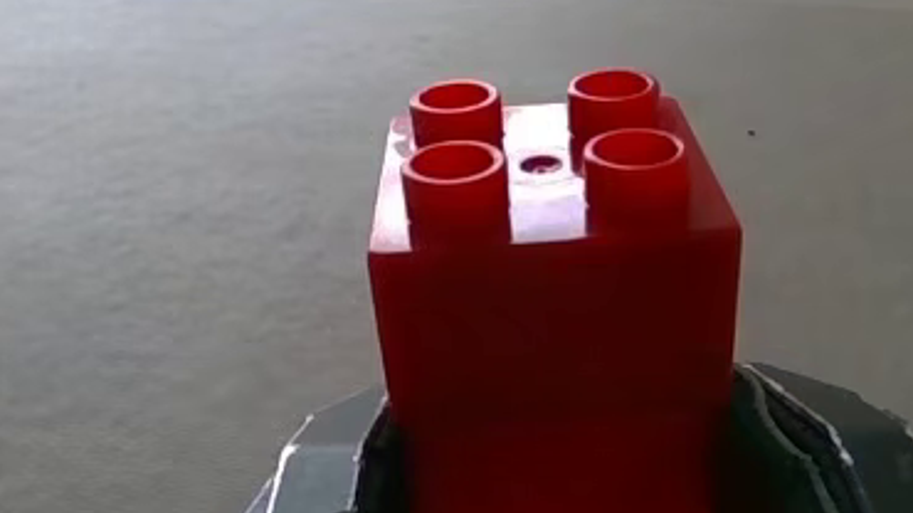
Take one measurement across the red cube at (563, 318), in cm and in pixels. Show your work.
Real span ≈ 3.0 cm
Endpoints: (378, 332), (733, 306)
Span in pixels = √((733 - 378)² + (332 - 306)²) = 356 px
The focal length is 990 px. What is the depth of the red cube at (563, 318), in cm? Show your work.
Depth = focal length × real span / span in pixels = 990 × 3.0 / 356 = 8.3 cm
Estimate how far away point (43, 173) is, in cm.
17.6
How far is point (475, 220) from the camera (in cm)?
8.1
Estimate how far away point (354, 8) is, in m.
0.23
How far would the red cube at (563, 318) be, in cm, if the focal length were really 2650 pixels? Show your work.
Depth = focal length × real span / span in pixels = 2650 × 3.0 / 356 = 22.3 cm
